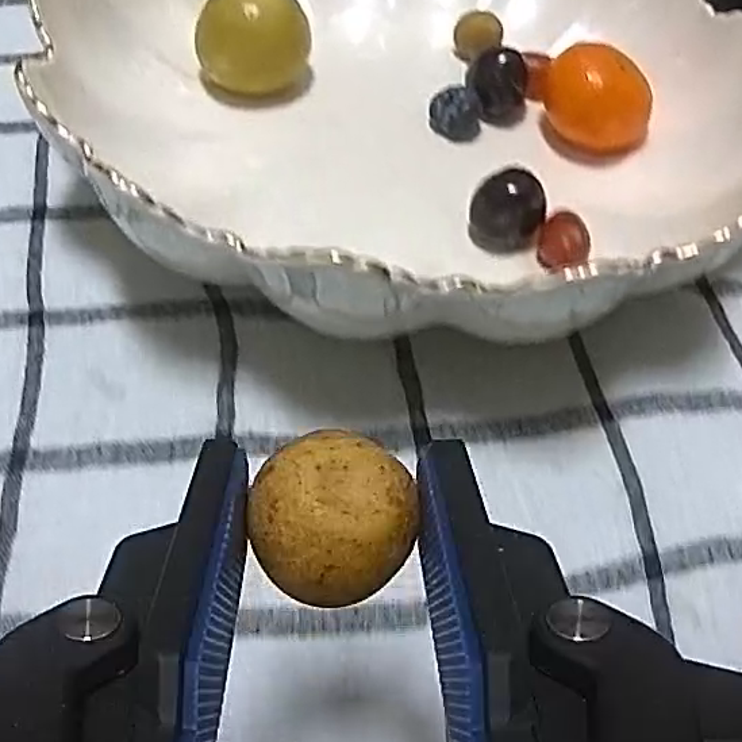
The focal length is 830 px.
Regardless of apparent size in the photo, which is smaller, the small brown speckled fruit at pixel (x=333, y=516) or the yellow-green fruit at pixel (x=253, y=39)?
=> The small brown speckled fruit
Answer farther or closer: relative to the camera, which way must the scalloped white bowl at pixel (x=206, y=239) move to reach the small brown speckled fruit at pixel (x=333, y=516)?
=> Closer
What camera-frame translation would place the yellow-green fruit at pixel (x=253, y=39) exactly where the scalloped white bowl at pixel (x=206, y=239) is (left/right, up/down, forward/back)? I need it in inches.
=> 0.1 inches left, 3.2 inches down and 4.1 inches back
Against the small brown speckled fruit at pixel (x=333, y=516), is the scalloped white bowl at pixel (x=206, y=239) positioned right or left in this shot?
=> Left
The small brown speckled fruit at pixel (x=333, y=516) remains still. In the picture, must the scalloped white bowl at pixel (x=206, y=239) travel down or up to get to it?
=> Down
